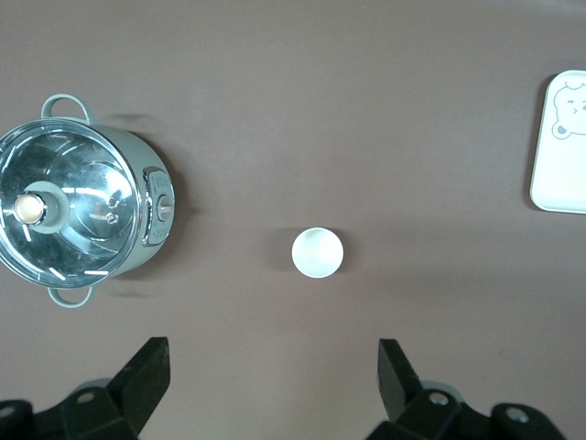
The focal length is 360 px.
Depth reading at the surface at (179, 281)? Maybe 64.6cm.
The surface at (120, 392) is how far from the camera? Its depth is about 11.5cm.
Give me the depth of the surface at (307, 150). The camera is 60.3cm from the surface at (307, 150).
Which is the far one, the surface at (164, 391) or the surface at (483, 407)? The surface at (483, 407) is the more distant one.
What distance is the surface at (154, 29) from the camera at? Its depth is about 59.5cm.
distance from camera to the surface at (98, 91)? 61.3cm, roughly.
